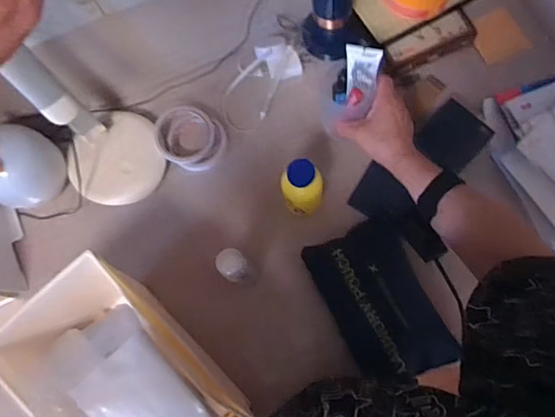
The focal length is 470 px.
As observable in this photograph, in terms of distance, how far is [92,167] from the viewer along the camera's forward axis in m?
0.733

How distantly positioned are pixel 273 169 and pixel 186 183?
137 mm

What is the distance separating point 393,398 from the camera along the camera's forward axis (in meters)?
0.316

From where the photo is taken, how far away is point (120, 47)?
69.8cm

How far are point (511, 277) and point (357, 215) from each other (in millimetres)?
328

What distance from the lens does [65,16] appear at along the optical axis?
61.4 cm

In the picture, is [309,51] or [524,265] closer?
[524,265]

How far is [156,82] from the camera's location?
0.775 metres

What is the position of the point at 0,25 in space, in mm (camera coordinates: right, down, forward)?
(-118, -78, 210)

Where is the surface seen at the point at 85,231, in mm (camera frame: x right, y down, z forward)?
(-292, 35, 736)

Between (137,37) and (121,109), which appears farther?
(121,109)

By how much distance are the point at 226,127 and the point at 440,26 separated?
1.257ft

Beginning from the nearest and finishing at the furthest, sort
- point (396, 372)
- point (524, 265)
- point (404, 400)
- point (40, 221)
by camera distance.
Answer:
1. point (404, 400)
2. point (524, 265)
3. point (396, 372)
4. point (40, 221)

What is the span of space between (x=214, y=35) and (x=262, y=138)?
0.168 m

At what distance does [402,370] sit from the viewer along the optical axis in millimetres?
577

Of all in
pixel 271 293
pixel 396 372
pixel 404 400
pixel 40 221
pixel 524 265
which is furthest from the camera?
pixel 40 221

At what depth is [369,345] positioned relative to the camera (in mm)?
598

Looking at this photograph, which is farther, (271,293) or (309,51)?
(309,51)

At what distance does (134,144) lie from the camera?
0.738 metres

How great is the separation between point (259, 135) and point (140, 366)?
0.410m

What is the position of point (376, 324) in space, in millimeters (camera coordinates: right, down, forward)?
(128, 150, 598)

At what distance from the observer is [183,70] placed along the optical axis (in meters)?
0.754

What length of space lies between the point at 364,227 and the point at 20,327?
427mm
